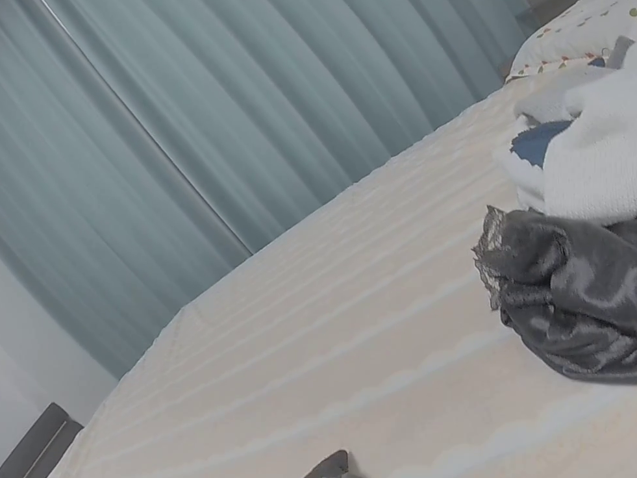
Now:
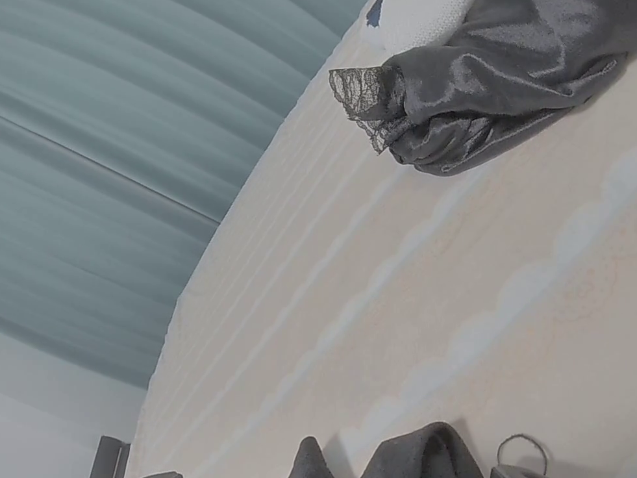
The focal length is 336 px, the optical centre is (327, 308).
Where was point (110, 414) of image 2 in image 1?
[71, 386]
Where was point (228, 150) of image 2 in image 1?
[288, 190]
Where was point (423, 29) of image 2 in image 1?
[597, 202]
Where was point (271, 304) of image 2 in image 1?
[292, 399]
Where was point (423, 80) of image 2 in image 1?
[596, 273]
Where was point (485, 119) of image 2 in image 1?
[635, 341]
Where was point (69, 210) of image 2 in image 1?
[115, 180]
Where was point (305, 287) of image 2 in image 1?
[344, 408]
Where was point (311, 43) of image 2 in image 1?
[403, 122]
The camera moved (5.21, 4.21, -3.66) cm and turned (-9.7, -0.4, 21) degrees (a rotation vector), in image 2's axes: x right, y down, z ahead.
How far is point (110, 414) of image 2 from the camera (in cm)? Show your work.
Match in image 1: (71, 386)
Lens distortion: too large to triangulate
Depth ≈ 207.4 cm
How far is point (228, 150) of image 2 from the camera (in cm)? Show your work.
Match in image 1: (288, 190)
Lens distortion: too large to triangulate
Depth ≈ 133.4 cm
